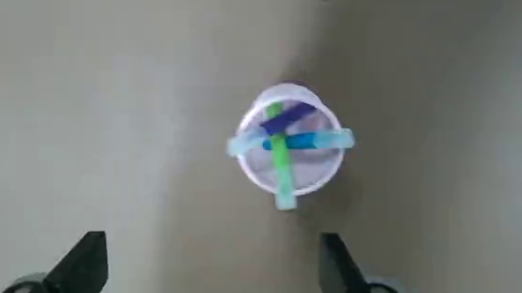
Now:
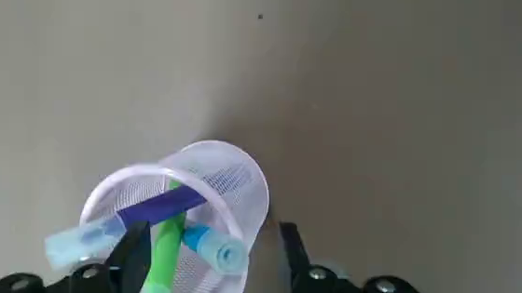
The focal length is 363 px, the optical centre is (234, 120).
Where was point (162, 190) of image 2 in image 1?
[280, 114]
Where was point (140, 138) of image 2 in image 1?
[233, 85]
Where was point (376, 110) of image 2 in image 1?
[399, 62]
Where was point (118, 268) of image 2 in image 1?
on the gripper
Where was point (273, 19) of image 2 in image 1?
[333, 1]
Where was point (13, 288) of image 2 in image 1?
on the gripper
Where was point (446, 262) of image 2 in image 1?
[439, 157]
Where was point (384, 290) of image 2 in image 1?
on the gripper
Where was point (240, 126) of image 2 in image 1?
[308, 75]
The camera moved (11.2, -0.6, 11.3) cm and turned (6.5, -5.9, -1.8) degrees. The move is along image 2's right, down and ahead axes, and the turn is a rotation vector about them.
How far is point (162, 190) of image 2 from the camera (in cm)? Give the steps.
Same point in image 1: (280, 114)
Lens distortion: small
Corrected for the turn = (280, 114) rotated by (-6.5, 5.9, 1.8) degrees = (318, 158)
Disparity in x = 318 - 162 = 156 px
Pixels from centre = 318 - 234 = 84 px
Depth = (focal length * move right - pixels from centre * move ahead) / disparity = (363 * 11.2 - 84 * 11.3) / 156 = (4065.6 - 949.2) / 156 = 3116.4 / 156 = 20.0 cm
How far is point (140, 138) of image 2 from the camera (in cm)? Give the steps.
Same point in image 1: (233, 85)
Lens distortion: small
Corrected for the turn = (233, 85) rotated by (-6.5, 5.9, 1.8) degrees = (271, 127)
Disparity in x = 271 - 140 = 131 px
Pixels from centre = 271 - 234 = 37 px
Depth = (focal length * move right - pixels from centre * move ahead) / disparity = (363 * 11.2 - 37 * 11.3) / 131 = (4065.6 - 418.1) / 131 = 3647.5 / 131 = 27.8 cm
